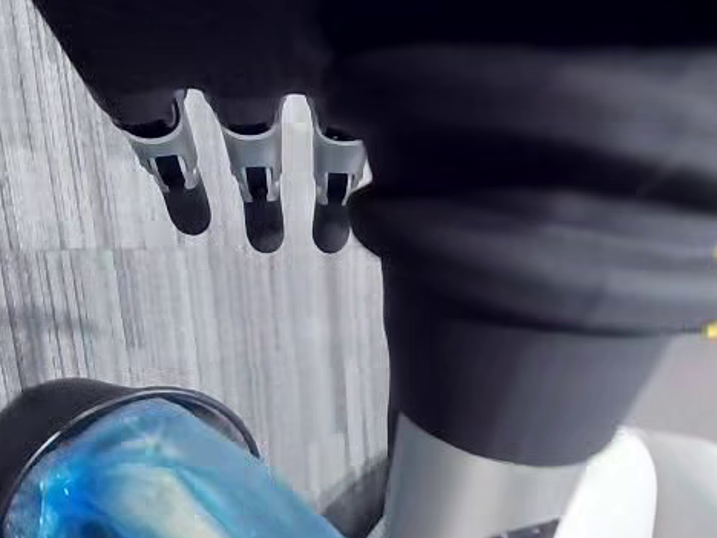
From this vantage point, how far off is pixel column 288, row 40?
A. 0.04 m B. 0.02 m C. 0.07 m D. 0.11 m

C

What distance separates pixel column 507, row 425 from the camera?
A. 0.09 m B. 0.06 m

B

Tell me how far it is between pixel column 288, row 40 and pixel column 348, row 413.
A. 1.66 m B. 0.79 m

B

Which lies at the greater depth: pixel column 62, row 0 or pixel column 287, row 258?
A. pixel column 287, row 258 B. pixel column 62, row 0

A

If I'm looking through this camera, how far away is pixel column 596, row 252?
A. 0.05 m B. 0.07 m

A

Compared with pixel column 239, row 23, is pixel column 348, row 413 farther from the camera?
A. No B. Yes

B

